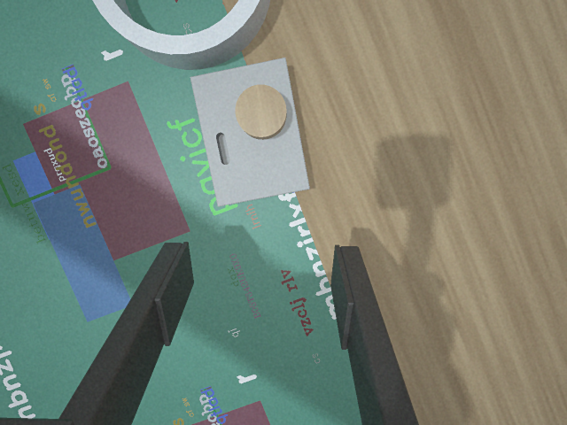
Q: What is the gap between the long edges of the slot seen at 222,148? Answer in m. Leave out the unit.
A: 0.005
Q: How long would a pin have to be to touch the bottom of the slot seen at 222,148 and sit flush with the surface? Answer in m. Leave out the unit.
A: 0.007
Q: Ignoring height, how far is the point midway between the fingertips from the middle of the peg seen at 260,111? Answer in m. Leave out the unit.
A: 0.074
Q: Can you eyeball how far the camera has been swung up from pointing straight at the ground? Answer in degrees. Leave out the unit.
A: 6
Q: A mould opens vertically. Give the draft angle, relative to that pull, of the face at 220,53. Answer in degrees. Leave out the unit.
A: 0
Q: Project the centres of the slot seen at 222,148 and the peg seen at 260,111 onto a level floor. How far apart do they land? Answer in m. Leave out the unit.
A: 0.029
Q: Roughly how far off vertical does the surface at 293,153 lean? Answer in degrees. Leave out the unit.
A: 90
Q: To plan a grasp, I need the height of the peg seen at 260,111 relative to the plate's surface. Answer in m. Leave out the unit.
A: 0.011
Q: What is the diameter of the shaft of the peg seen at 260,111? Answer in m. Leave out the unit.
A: 0.027
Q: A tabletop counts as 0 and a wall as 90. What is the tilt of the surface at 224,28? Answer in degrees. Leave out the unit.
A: 0
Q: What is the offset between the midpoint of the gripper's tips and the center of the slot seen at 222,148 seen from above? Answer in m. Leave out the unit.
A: 0.061
